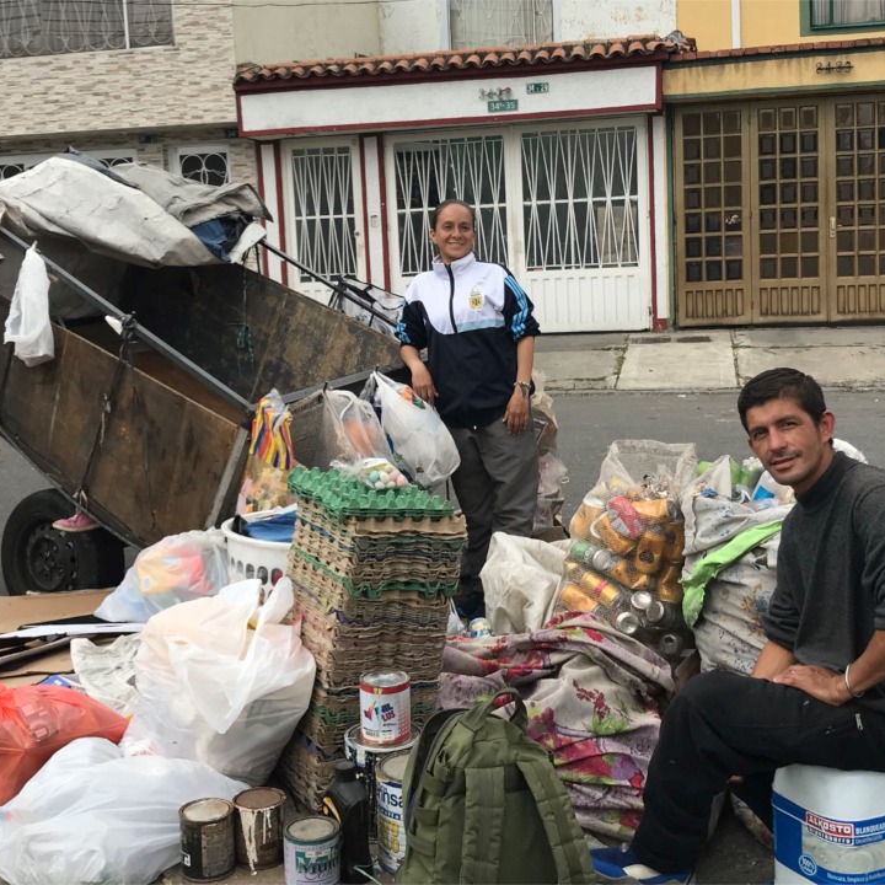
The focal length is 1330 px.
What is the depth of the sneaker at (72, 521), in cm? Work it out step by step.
Opposite edges: (51, 527), (96, 522)
Physical size parallel to the image plane ≈ 21.1 cm
Apparent size = √((96 − 51)² + (527 − 522)²) = 45 px
Depth = focal length × physical size / apparent size = 1330 × 21.1 / 45 = 623.6 cm
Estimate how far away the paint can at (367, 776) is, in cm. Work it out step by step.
Opposite edges: (417, 733), (372, 831)
Physical size parallel to the image plane ≈ 29.9 cm
Apparent size = √((417 − 372)² + (831 − 733)²) = 108 px
Depth = focal length × physical size / apparent size = 1330 × 29.9 / 108 = 368.2 cm
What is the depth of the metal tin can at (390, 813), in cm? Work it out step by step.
Opposite edges: (392, 754), (387, 874)
Physical size parallel to the image plane ≈ 32.1 cm
Apparent size = √((392 − 387)² + (874 − 754)²) = 120 px
Depth = focal length × physical size / apparent size = 1330 × 32.1 / 120 = 355.8 cm
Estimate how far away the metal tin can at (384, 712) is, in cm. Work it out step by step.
Opposite edges: (384, 669), (384, 746)
Physical size parallel to the image plane ≈ 21.6 cm
Apparent size = 746 − 669 = 77 px
Depth = focal length × physical size / apparent size = 1330 × 21.6 / 77 = 373.1 cm
